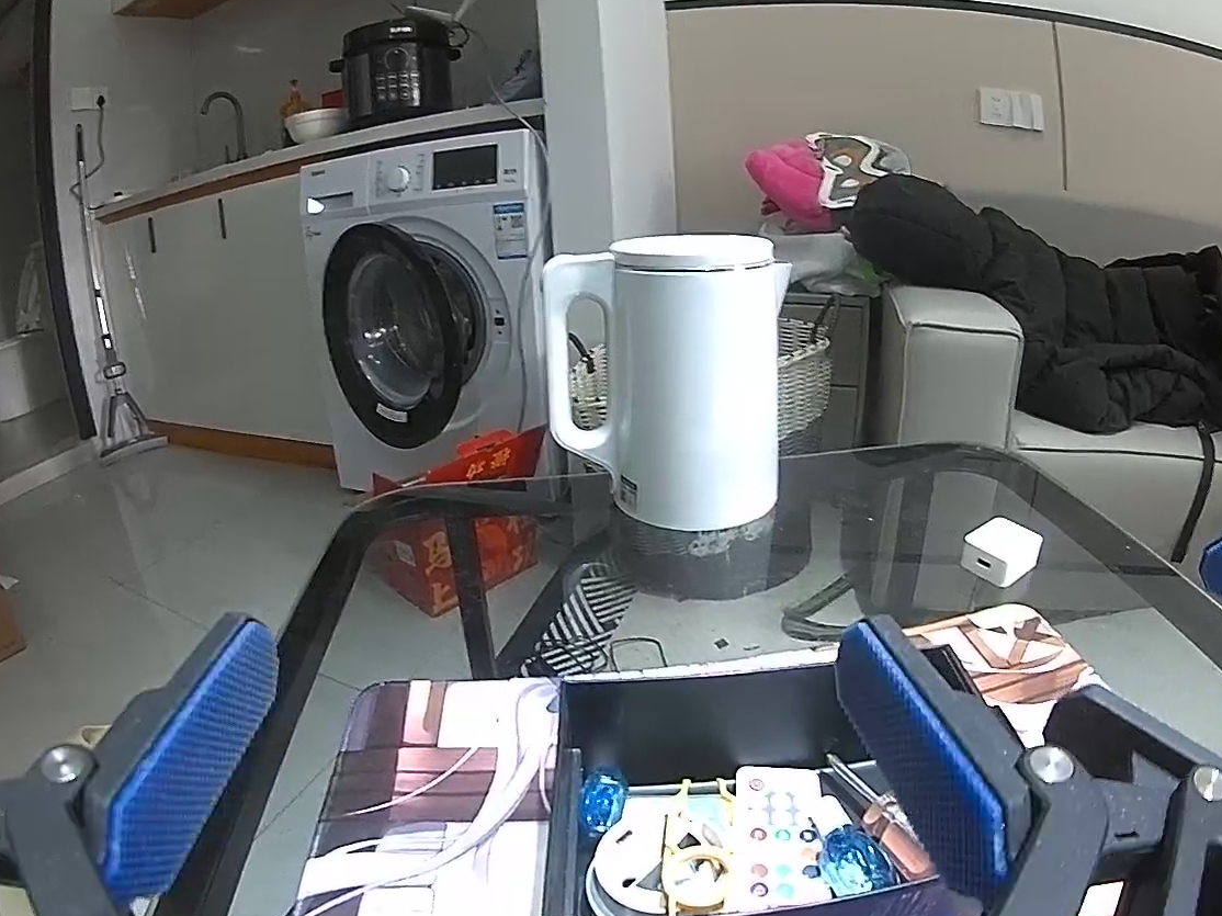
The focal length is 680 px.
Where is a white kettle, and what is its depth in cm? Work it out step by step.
Position in the image: (685, 439)
Opposite edges: (547, 383), (777, 383)
Size in the image = 777 - 547 = 230 px
Actual size ≈ 18.5 cm
Distance = focal length · actual size / size in the image = 680 · 18.5 / 230 = 54.7 cm
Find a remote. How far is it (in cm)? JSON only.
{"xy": [777, 849], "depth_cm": 22.8}
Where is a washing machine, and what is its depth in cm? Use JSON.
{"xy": [423, 240], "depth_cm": 132.0}
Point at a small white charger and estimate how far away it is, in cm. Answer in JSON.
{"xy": [1002, 553], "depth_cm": 39.9}
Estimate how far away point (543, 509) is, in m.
0.584
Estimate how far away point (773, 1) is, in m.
1.388
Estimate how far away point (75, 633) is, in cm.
107.5
